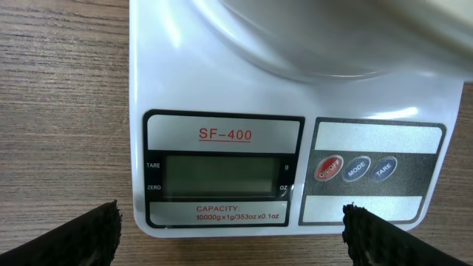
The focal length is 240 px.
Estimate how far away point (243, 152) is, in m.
0.106
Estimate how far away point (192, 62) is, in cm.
9.5
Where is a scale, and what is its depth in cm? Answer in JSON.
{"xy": [221, 81], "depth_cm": 9.7}
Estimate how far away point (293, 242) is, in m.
0.141
